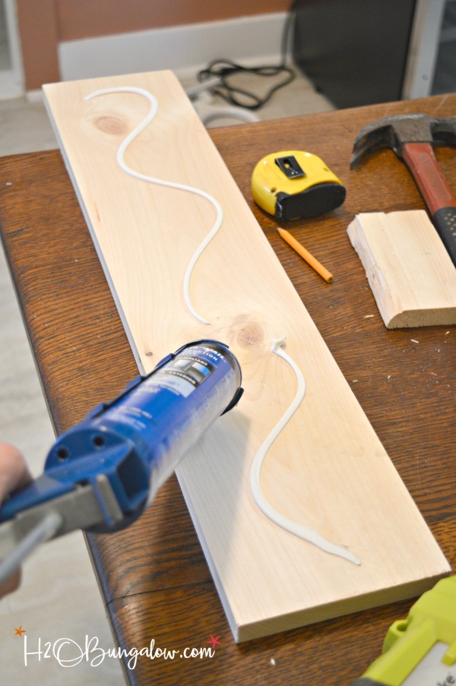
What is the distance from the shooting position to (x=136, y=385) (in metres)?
0.59

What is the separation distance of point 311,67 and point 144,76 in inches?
61.2

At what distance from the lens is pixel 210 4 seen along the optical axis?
2.38 meters

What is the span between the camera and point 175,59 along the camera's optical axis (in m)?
2.49

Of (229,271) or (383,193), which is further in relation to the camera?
(383,193)

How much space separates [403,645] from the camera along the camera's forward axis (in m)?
0.51

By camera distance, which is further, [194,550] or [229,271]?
[229,271]

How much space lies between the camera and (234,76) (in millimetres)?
2547

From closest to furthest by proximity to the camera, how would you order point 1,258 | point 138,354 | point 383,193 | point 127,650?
point 127,650 < point 138,354 < point 383,193 < point 1,258

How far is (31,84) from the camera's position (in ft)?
7.73

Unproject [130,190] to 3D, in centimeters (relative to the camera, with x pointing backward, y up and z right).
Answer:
(-92, 20, -13)

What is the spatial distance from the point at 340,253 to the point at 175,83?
0.42 metres

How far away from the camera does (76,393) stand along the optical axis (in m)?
0.73

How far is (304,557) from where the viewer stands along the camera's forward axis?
1.95ft

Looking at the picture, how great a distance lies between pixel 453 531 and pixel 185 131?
66 cm

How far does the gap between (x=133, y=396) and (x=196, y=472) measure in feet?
0.40

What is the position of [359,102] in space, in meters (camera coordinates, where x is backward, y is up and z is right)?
(-2.24, 0.76, 0.41)

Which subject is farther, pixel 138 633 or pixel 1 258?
pixel 1 258

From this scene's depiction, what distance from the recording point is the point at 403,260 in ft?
2.83

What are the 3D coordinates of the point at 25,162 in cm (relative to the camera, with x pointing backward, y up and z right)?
(-100, 25, -29)

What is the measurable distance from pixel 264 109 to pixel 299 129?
1420 millimetres

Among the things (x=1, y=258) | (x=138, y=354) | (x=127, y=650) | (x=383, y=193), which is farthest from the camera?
(x=1, y=258)

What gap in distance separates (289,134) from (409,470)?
0.57m
